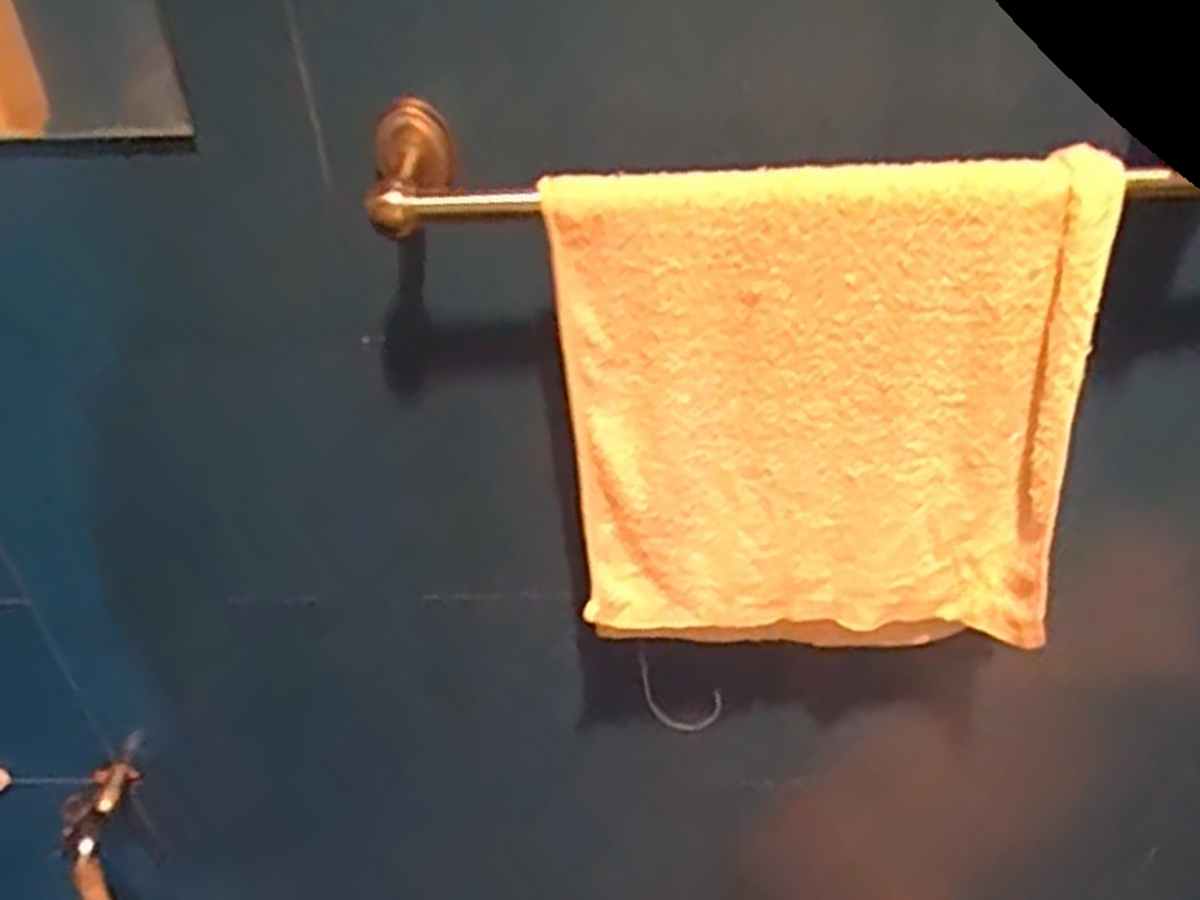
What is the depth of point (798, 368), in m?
0.646
